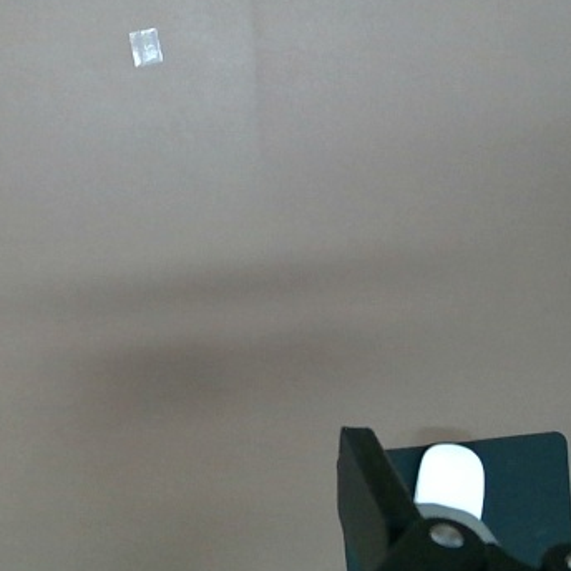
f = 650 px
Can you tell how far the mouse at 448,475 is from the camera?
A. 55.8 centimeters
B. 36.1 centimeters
A
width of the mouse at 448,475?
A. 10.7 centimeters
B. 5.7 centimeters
B
